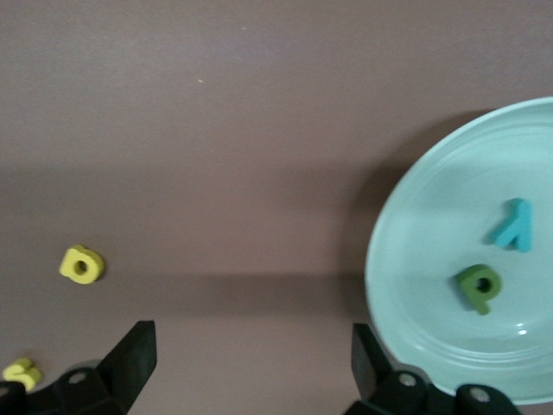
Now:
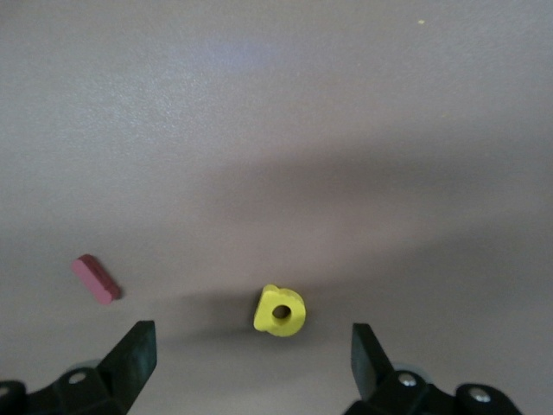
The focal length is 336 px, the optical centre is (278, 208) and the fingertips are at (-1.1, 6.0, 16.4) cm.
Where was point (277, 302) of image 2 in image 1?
[77, 258]
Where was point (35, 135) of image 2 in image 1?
out of view
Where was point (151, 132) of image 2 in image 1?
out of view
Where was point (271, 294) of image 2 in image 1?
[74, 251]
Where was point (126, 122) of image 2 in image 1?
out of view
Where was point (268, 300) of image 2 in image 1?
[71, 255]
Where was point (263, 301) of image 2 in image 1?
[67, 255]
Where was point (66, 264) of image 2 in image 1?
out of view
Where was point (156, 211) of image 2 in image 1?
out of view
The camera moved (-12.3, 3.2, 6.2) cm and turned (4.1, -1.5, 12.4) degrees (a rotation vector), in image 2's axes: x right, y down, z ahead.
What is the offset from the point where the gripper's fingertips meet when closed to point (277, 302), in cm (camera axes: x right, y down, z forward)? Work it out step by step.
In image 1: (77, 258)
Lens distortion: small
Corrected for the turn = (77, 258) rotated by (-4.1, 1.5, -12.4) degrees = (103, 323)
Shift in x = 103 − 277 = -174 px
Pixels from centre = 103 − 278 = -175 px
Depth = (focal length × move right − pixels from centre × move ahead) / shift = (336 × (-12.3) − (-175) × 6.2) / (-174) = (-4132.8 − (-1085)) / (-174) = -3047.8 / (-174) = 17.5 cm
Right of the camera = (x − centre x) × depth / focal length = (277 − 278) × 17.5 / 336 = -0.1 cm
Down from the camera = (y − centre y) × depth / focal length = (302 − 208) × 17.5 / 336 = 4.9 cm
Offset = (right, down, depth) − fingertips = (-0.1, 4.9, 17.5) − (-1.1, 6.0, 16.4) = (1.0, -1.1, 1.1) cm
If I closed now, would that point be between the fingertips? maybe
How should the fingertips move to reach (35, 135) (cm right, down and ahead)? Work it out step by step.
In image 1: out of view, so can't triangulate
Depth by eye ≈ 16.4 cm
Right of the camera = (x − centre x) × depth / focal length = (35 − 278) × 16.4 / 336 = -11.9 cm
Down from the camera = (y − centre y) × depth / focal length = (135 − 208) × 16.4 / 336 = -3.6 cm
Offset = (right, down, depth) − fingertips = (-11.9, -3.6, 16.4) − (-1.1, 6.0, 16.4) = (-10.8, -9.6, 0.0) cm
If I closed now, would that point be between the fingertips? no
